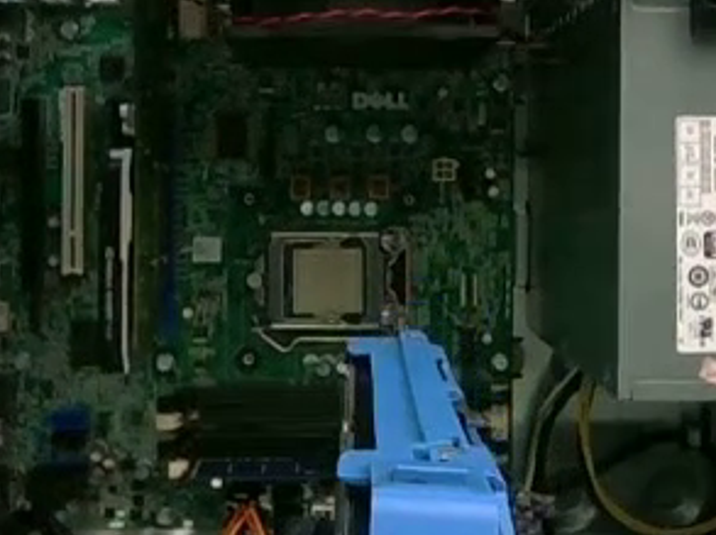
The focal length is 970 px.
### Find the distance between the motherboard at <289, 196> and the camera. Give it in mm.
Roughly 447 millimetres.

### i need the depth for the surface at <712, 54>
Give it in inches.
Close to 12.2 inches.

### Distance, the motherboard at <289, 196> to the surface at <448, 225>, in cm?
Just about 7.6 centimetres.

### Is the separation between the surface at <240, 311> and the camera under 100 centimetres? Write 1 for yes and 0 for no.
1

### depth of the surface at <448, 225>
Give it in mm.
455 millimetres, roughly.

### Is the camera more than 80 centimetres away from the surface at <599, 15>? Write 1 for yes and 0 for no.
0

